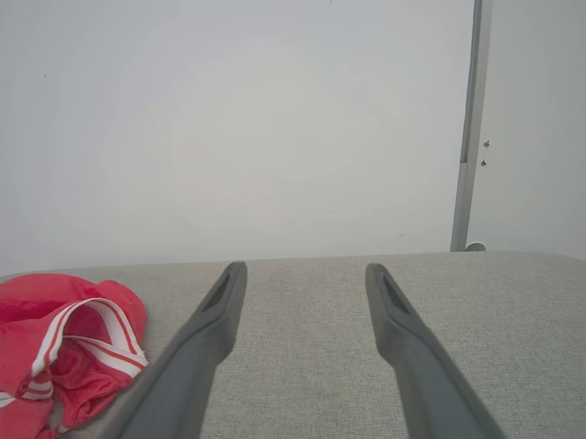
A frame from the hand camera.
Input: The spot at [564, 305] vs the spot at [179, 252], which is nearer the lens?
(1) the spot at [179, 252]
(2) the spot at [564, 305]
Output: 2
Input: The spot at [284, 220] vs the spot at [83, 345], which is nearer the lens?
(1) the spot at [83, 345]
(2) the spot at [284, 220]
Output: 1
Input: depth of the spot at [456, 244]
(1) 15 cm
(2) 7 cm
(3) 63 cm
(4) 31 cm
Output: 3
